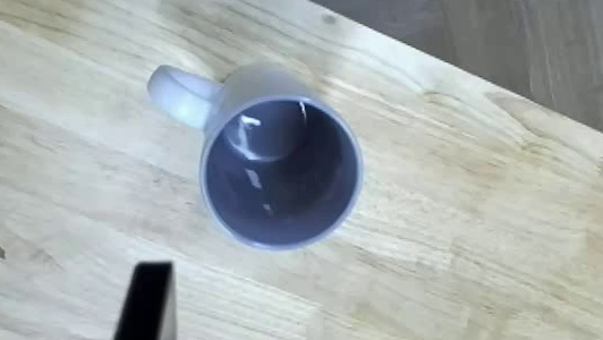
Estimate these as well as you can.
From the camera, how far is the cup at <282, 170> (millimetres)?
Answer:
Approximately 534 mm
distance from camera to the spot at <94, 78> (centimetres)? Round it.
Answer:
Approximately 53 cm
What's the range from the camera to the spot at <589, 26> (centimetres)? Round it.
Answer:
Approximately 127 cm
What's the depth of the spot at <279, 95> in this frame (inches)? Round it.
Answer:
Approximately 16 in
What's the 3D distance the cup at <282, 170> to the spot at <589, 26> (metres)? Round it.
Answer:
Approximately 0.88 m
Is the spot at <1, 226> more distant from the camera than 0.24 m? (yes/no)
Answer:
Yes
